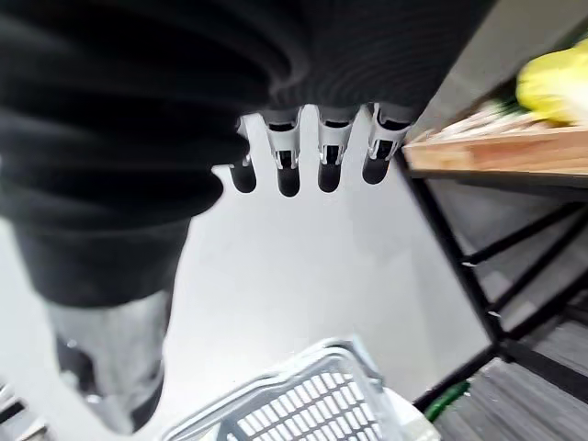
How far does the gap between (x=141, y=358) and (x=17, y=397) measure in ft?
2.979

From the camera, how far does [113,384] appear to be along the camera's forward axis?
87 mm

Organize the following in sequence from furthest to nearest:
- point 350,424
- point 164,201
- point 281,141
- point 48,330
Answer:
point 48,330
point 350,424
point 281,141
point 164,201

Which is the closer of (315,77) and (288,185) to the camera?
(315,77)

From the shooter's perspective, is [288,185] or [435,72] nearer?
[435,72]

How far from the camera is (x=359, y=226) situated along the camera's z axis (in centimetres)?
73.0

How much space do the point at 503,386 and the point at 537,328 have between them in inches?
8.64

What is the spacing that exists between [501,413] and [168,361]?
82.9 centimetres

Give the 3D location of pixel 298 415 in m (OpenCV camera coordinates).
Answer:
(0.018, 0.288, 0.432)

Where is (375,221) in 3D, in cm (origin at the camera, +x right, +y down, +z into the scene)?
(23.5, -2.4, 73.5)

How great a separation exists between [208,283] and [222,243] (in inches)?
4.11

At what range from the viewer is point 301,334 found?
0.721 meters

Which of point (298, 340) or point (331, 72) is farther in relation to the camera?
point (298, 340)

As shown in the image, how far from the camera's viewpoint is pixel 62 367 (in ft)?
0.234

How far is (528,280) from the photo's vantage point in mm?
807

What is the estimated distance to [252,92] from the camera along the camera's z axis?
0.196 feet

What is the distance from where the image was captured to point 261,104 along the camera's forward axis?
0.065 meters

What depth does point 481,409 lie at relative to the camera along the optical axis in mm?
707

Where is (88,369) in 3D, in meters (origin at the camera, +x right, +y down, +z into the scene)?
(-0.050, 0.035, 0.070)

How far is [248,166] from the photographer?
0.186 m

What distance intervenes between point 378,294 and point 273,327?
292 millimetres

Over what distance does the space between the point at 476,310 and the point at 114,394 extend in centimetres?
93.3

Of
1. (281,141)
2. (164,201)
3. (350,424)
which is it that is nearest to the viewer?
(164,201)
